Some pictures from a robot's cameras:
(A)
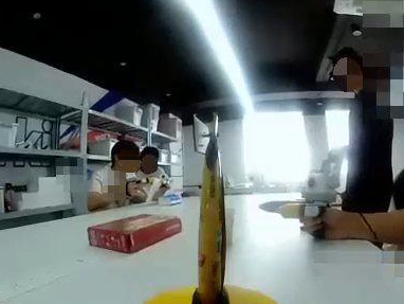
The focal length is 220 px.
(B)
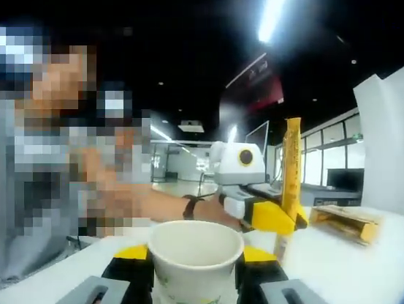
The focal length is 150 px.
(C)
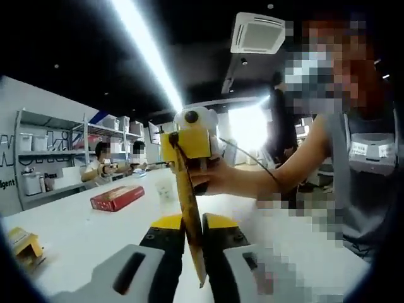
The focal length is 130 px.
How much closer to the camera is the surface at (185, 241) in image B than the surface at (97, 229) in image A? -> 0.4 metres.
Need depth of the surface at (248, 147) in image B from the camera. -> 0.2 metres.
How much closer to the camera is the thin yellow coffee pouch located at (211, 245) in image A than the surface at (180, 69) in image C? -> 2.4 metres.
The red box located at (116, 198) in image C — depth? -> 0.4 metres.
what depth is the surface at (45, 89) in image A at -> 2.5 metres.
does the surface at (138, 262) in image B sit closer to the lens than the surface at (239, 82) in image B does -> Yes.
